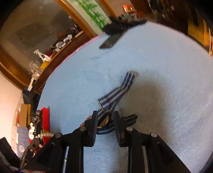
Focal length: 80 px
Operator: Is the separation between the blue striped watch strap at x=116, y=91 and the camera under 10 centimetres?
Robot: No.
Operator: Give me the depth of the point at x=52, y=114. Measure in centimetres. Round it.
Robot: About 27 centimetres.
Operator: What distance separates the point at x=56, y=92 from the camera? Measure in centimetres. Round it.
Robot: About 33 centimetres.
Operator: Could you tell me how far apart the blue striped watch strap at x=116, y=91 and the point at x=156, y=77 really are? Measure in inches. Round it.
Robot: About 4 inches.
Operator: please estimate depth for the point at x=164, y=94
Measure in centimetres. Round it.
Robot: About 11 centimetres.
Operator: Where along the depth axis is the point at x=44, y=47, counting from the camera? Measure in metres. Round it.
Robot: About 0.64 metres.
